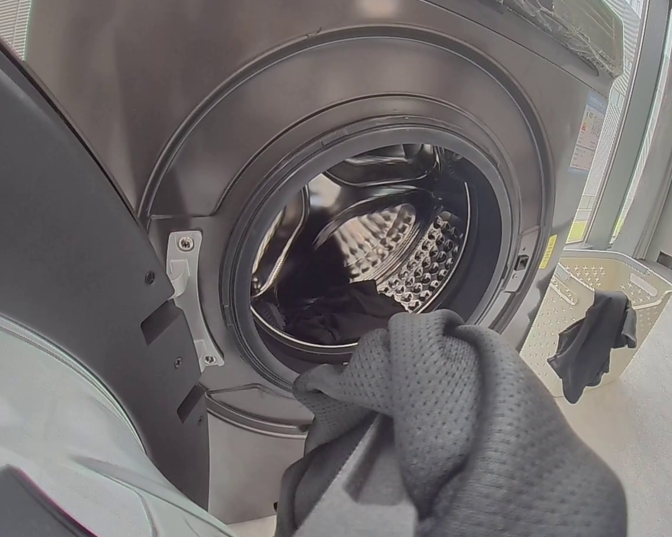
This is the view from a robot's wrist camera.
the depth at the surface at (212, 379) (cm)? Digits only.
29.4
the depth at the surface at (349, 196) (cm)? Digits only.
54.5
the depth at the surface at (634, 134) (cm)? Digits only.
114.2
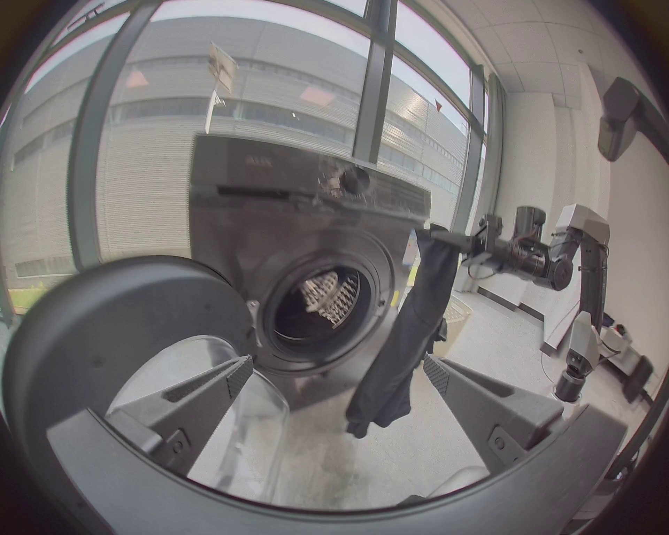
the depth at the white laundry basket near (456, 313) (cm)? Digits only.
94.1
the depth at the surface at (308, 321) (cm)? Digits only.
58.7
the depth at the surface at (291, 157) (cm)? Digits only.
27.3
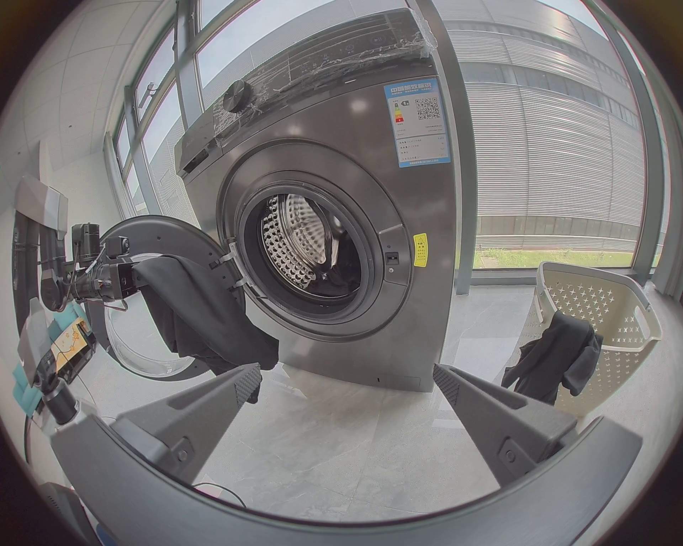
the depth at the surface at (485, 302) (cm)? Digits only.
72.9
the depth at the surface at (401, 386) (cm)? Digits only.
48.2
the depth at the floor near (355, 426) (cm)? Digits only.
44.1
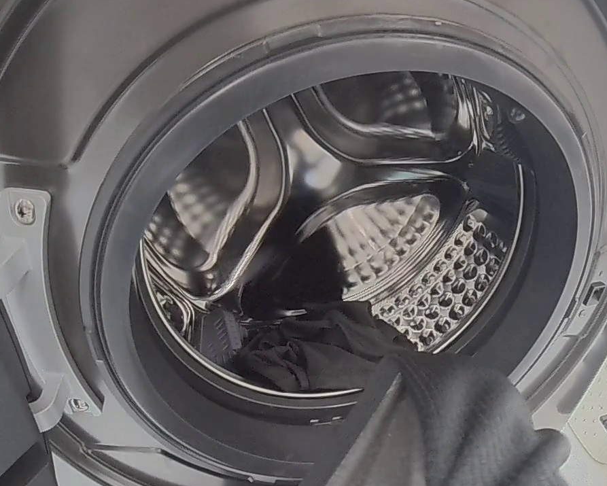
the depth at the surface at (560, 251) (cm)? Digits only.
22.0
the depth at the surface at (162, 410) (cm)? Digits only.
20.6
the depth at the surface at (238, 425) (cm)? Digits only.
26.7
